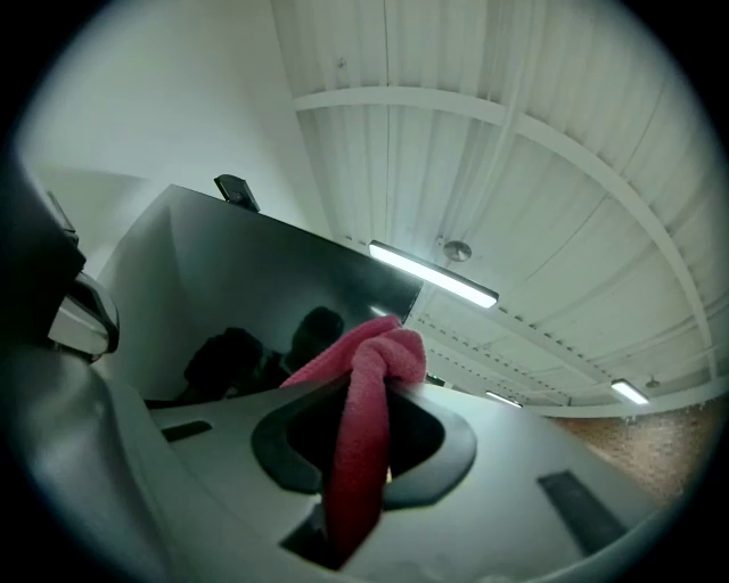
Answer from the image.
<question>Along the viewing direction, how far away is the surface at 295,190?</question>
<answer>4.5 feet</answer>
<question>Along the viewing direction, how far away is the surface at 516,353?</question>
<answer>6.8 feet</answer>
<question>Along the viewing direction, how far away is the surface at 321,137?</question>
<answer>4.0 feet</answer>
<question>Along the viewing direction, how far away is the surface at 472,290?</question>
<answer>3.9 feet</answer>
<question>Along the viewing direction, how far away is the surface at 506,290?</question>
<answer>4.8 feet</answer>
